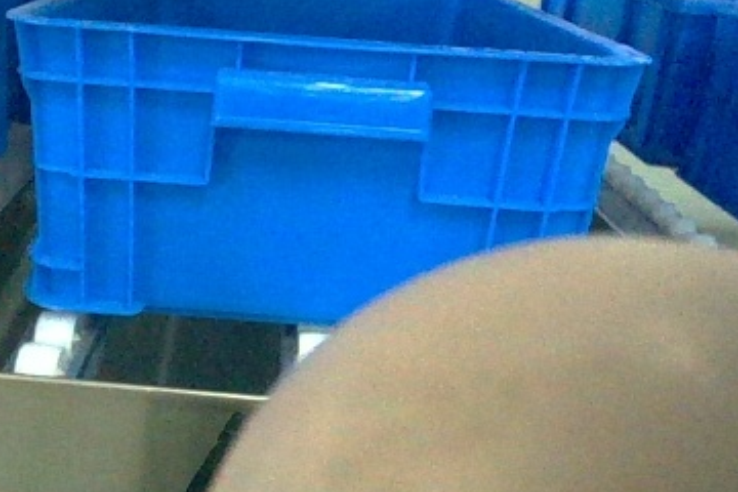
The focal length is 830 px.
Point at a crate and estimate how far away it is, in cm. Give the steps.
Pixel: (265, 150)
Edge pixels: (35, 132), (602, 162)
Size in the image = √((602 - 35)² + (162 - 132)²) = 568 px
Real size ≈ 29.4 cm
Distance from the camera = focal length · real size / size in the image = 830 · 29.4 / 568 = 43.0 cm
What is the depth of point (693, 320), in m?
0.079
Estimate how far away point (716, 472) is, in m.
0.068
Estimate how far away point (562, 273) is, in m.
0.089
